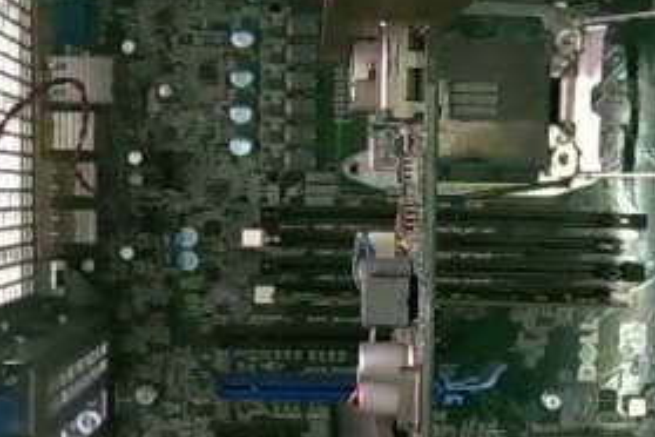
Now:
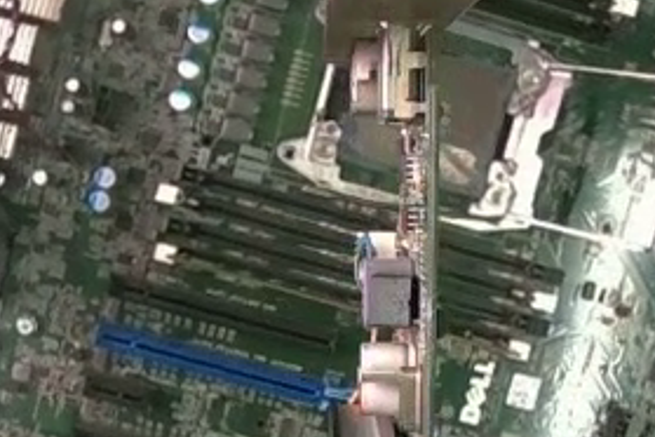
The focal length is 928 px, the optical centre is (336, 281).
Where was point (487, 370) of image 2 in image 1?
[593, 326]
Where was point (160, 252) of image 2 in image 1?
[260, 295]
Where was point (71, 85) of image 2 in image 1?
[134, 158]
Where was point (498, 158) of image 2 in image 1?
[555, 122]
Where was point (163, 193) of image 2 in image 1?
[248, 238]
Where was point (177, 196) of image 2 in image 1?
[261, 237]
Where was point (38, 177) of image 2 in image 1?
[125, 253]
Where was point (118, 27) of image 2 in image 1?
[164, 91]
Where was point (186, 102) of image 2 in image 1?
[246, 146]
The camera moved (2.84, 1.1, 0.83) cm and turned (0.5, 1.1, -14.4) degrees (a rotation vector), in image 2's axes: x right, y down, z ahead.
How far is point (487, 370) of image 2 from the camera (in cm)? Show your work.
Same point in image 1: (593, 326)
Lens distortion: small
Corrected for the turn = (593, 326) rotated by (-0.5, -1.1, 14.4) degrees = (554, 394)
Disparity in x = 554 - 487 = 67 px
Pixels from centre = 554 - 336 = 218 px
Depth = (focal length · move right - pixels from centre · move ahead) / disparity = (928 · 2.84 - 218 · 0.83) / 67 = (2635.52 - 180.94) / 67 = 2454.58 / 67 = 36.6 cm
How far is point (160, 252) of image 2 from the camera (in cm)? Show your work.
Same point in image 1: (260, 295)
Lens distortion: small
Corrected for the turn = (260, 295) rotated by (-0.5, -1.1, 14.4) degrees = (240, 281)
Disparity in x = 240 - 160 = 80 px
Pixels from centre = 240 - 336 = -96 px
Depth = (focal length · move right - pixels from centre · move ahead) / disparity = (928 · 2.84 - (-96) · 0.83) / 80 = (2635.52 - (-79.68)) / 80 = 2715.2 / 80 = 33.9 cm
